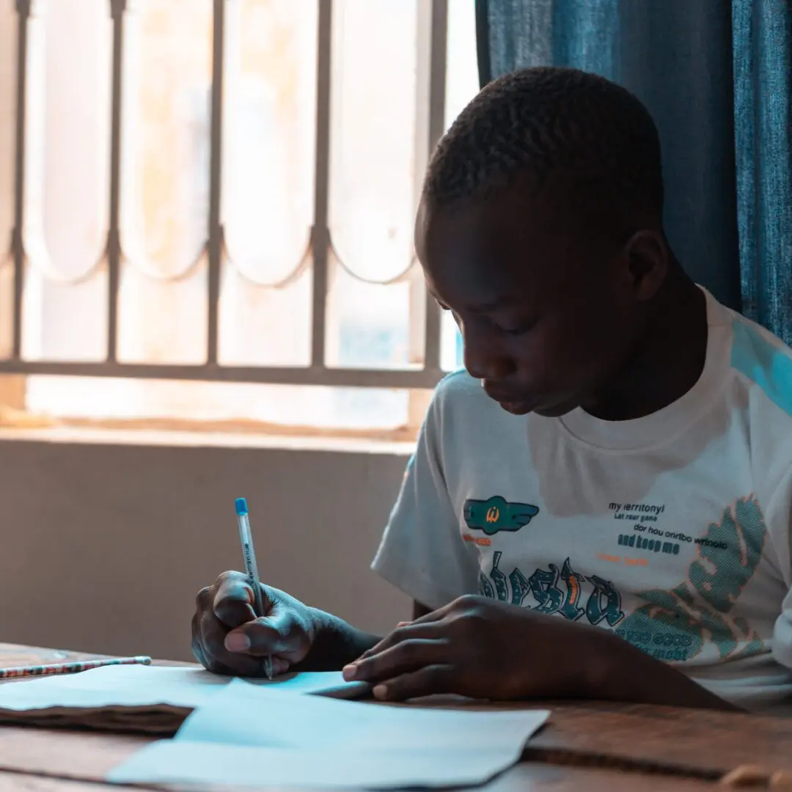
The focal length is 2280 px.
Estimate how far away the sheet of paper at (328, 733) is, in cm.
133.8
